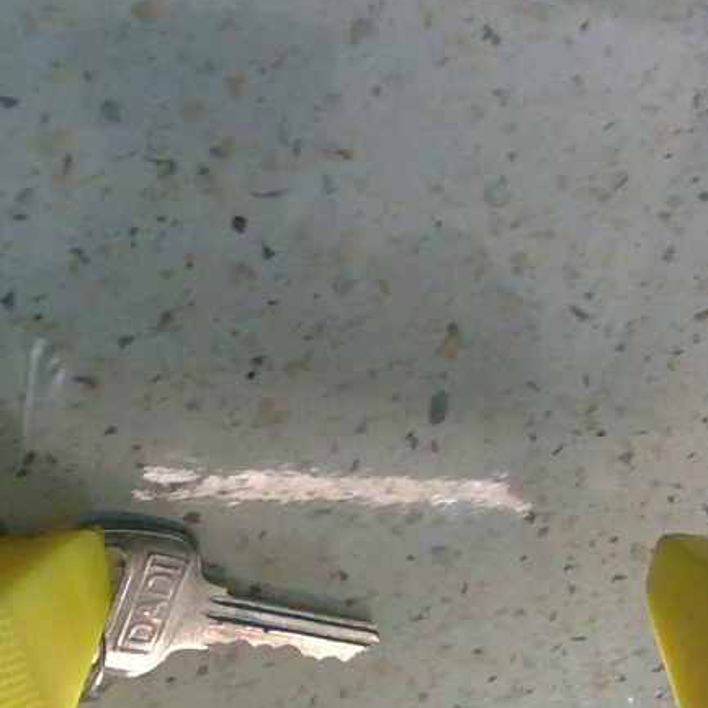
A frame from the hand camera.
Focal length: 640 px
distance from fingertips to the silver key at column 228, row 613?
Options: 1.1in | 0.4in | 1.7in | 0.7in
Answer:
1.1in
